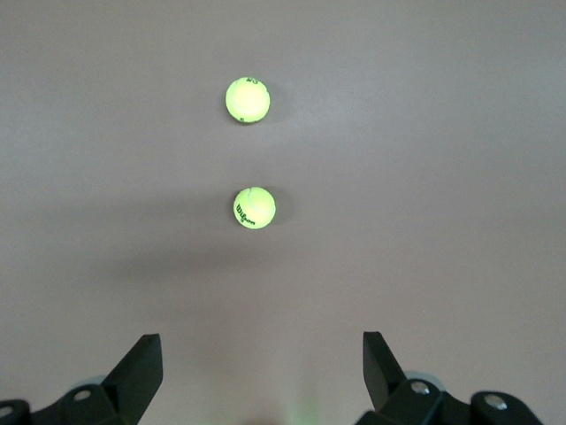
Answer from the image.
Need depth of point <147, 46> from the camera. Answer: 53.3 cm.
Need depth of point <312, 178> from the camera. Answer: 58.9 cm.
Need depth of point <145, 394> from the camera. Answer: 13.2 cm.
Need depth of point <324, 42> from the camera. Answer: 54.7 cm.
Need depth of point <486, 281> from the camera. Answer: 64.5 cm.
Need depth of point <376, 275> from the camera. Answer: 63.0 cm.
